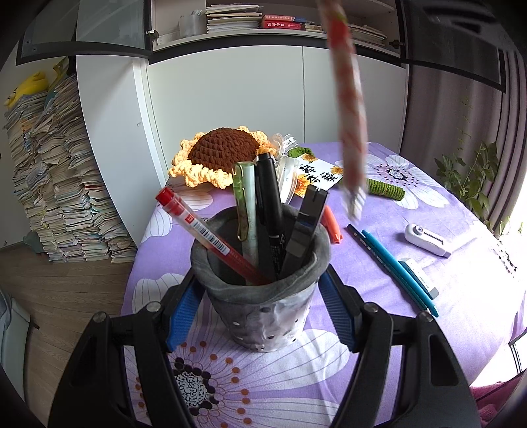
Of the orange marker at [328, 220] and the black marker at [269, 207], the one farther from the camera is the orange marker.
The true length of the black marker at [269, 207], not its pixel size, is 6.6 cm.
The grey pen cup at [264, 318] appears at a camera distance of 8.7 cm.
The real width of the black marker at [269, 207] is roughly 1.1 cm.
